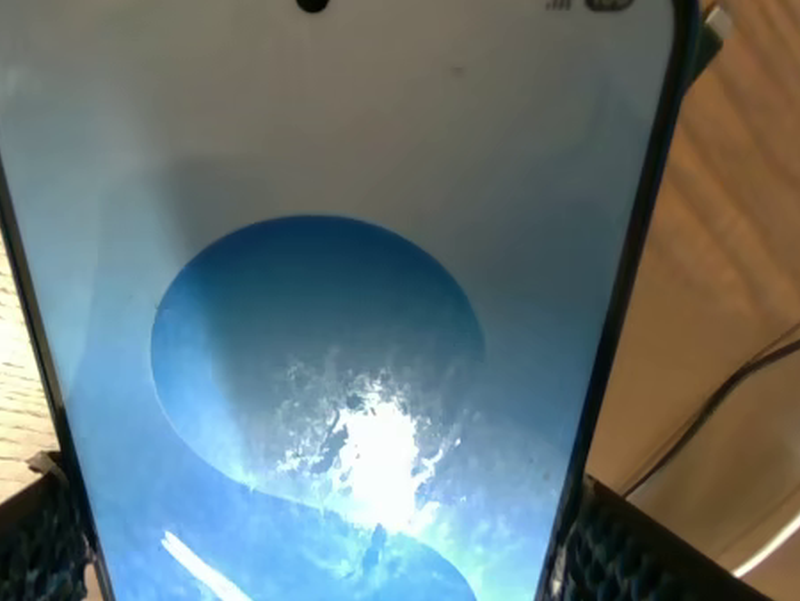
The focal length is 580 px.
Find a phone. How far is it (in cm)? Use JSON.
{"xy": [322, 171], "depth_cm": 6.8}
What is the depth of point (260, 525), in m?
0.089
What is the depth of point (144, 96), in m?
0.065
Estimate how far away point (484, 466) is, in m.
0.083
